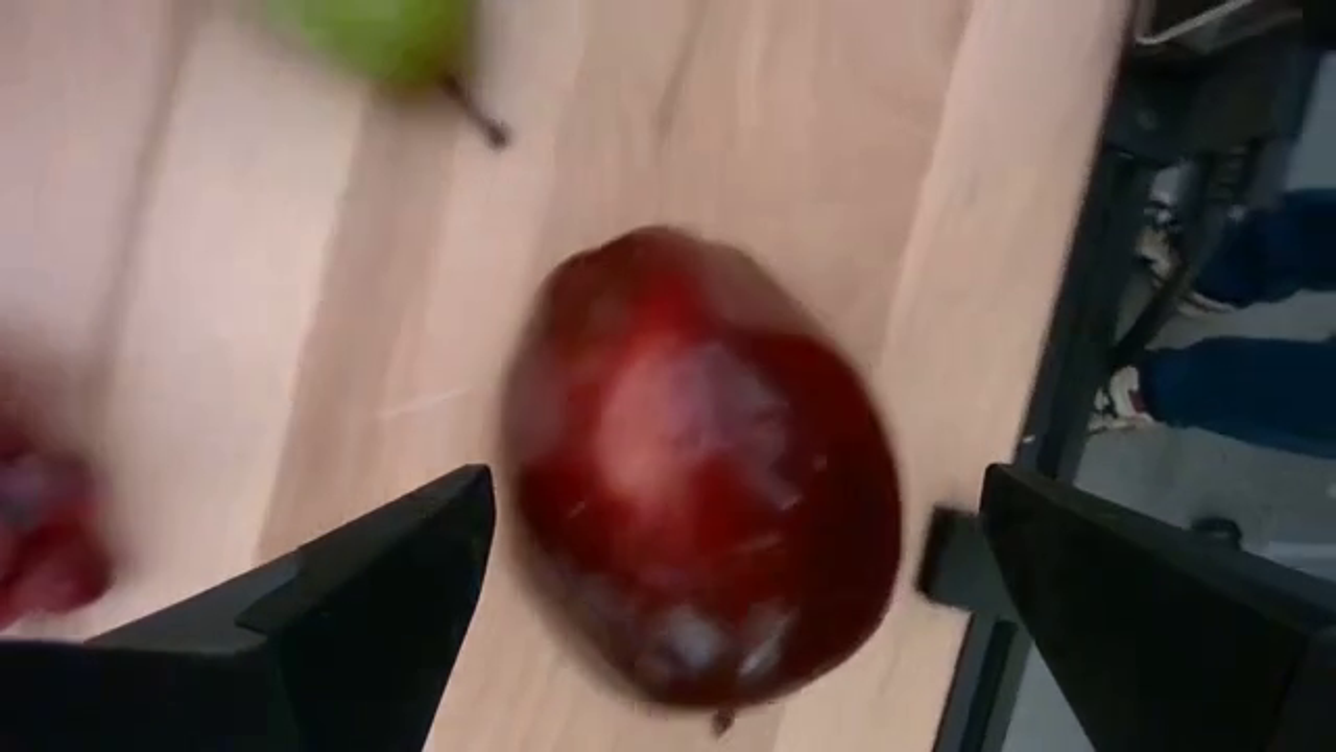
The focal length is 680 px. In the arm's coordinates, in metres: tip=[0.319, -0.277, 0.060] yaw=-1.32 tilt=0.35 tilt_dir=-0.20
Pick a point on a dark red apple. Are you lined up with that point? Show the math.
Dark red apple: at (698, 452)
Going straight down, the gripper lands at: (736, 500)
Offset right in the picture ~ -0.006 m
Offset up in the picture ~ 0.008 m
Picture right, in the arm's axes = (cos(yaw), sin(yaw)) = (cos(-1.32), sin(-1.32)) = (0.248, -0.969)
Picture up, in the arm's axes = (-sin(yaw), cos(yaw)) = (0.969, 0.248)
Move = offset right * picture right + offset up * picture up = -0.006 * (0.248, -0.969) + 0.008 * (0.969, 0.248) = (0.006, 0.008) m
Target = tip + move = (0.319, -0.277) + (0.006, 0.008) = (0.325, -0.269) m
Length of the move = sqrt(0.006**2 + 0.008**2) = 0.010 m
Lined up (within 0.02 m)? 0.010 < 0.02, so yes
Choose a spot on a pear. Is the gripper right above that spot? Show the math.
Pear: at (401, 40)
Going straight down, the gripper lands at: (736, 500)
Offset right in the picture ~ -0.060 m
Offset up in the picture ~ 0.089 m
Picture right, in the arm's axes = (cos(yaw), sin(yaw)) = (cos(-1.32), sin(-1.32)) = (0.248, -0.969)
Picture up, in the arm's axes = (-sin(yaw), cos(yaw)) = (0.969, 0.248)
Move = offset right * picture right + offset up * picture up = -0.060 * (0.248, -0.969) + 0.089 * (0.969, 0.248) = (0.071, 0.080) m
Target = tip + move = (0.319, -0.277) + (0.071, 0.080) = (0.390, -0.197) m
Length of the move = sqrt(0.071**2 + 0.080**2) = 0.107 m
Lined up (within 0.02 m)? 0.107 >= 0.02, so no
